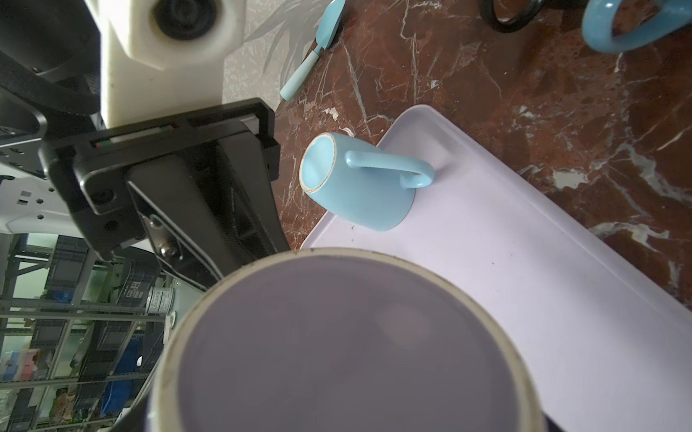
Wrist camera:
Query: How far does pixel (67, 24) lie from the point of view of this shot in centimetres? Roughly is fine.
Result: Pixel (67, 24) sits about 12 centimetres away.
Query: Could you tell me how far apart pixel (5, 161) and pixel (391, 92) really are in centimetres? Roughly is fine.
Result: Around 37 centimetres, point to point.
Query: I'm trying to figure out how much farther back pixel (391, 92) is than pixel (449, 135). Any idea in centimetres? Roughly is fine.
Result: 8 centimetres, approximately.
